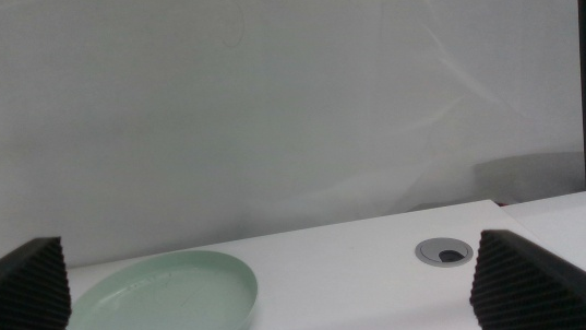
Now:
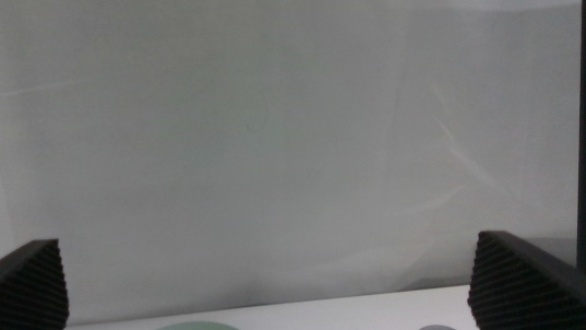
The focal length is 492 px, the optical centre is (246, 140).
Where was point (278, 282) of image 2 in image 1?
[269, 213]
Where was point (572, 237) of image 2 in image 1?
[576, 151]
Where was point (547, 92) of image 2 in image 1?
out of view
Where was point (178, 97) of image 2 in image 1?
[148, 12]
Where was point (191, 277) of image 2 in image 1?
[176, 211]
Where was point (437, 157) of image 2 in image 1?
[429, 69]
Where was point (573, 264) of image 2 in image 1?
[579, 180]
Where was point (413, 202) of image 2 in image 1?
[406, 119]
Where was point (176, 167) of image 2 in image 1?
[151, 91]
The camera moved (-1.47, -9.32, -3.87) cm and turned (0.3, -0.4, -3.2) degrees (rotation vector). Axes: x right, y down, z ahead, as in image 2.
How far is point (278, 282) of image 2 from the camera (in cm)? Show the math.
Same point in image 1: (269, 213)
Lens distortion: small
With the camera's turn undone = (269, 213) rotated by (-0.3, 0.4, 3.2) degrees = (268, 217)
Disparity in y = 217 - 282 = -65 px
Pixels from centre = 217 - 140 = 77 px
Depth = (focal length * move down - pixels from centre * move ahead) / disparity = (492 * (-9.32) - 77 * (-3.87)) / (-65) = (-4585.44 - (-297.99)) / (-65) = -4287.45 / (-65) = 66.0 cm
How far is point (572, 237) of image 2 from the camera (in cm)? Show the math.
Same point in image 1: (576, 151)
Lens distortion: small
With the camera's turn undone = (576, 151) rotated by (-0.3, 0.4, 3.2) degrees = (580, 172)
Disparity in y = 172 - 237 = -65 px
Pixels from centre = 172 - 140 = 32 px
Depth = (focal length * move down - pixels from centre * move ahead) / disparity = (492 * (-9.32) - 32 * (-3.87)) / (-65) = (-4585.44 - (-123.84)) / (-65) = -4461.6 / (-65) = 68.6 cm
